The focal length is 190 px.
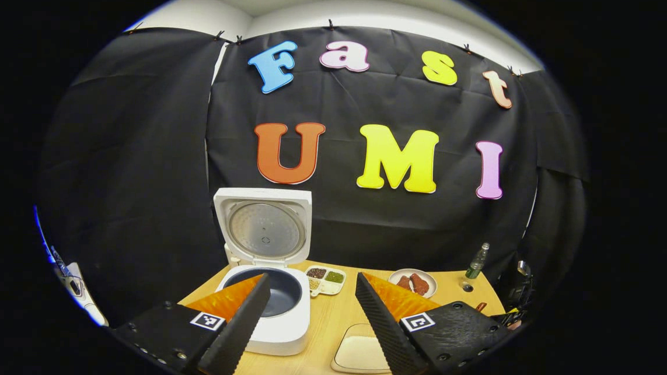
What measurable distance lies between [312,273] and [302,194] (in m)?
0.412

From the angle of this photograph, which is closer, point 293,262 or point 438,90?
point 293,262

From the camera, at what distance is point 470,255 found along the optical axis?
674mm

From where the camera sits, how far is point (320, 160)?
0.732 m

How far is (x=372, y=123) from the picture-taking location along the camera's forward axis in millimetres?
691

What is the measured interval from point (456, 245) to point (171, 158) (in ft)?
4.348

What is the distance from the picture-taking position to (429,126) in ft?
2.152

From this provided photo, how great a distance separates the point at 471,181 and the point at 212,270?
132.1 cm

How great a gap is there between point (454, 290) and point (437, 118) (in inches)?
30.29

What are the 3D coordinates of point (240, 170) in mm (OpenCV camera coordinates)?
(-409, -93, 749)

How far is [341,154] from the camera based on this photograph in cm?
72.3

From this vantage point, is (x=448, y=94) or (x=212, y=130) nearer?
(x=448, y=94)

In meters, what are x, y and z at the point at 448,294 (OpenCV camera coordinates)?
(0.422, 0.419, 0.463)

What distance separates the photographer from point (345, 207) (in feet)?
2.436

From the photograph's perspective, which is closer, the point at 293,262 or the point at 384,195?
the point at 293,262

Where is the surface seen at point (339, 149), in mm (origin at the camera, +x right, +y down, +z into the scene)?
(26, -170, 720)

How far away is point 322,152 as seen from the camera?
727 millimetres

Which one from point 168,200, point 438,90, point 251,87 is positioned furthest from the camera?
point 251,87

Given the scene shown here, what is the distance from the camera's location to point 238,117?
0.719m

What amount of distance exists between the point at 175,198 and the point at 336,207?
2.276ft

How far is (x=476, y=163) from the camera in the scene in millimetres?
611

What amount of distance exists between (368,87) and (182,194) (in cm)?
94.0

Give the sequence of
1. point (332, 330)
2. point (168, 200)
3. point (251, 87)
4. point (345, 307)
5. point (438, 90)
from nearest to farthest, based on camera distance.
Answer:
point (332, 330) < point (345, 307) < point (168, 200) < point (438, 90) < point (251, 87)
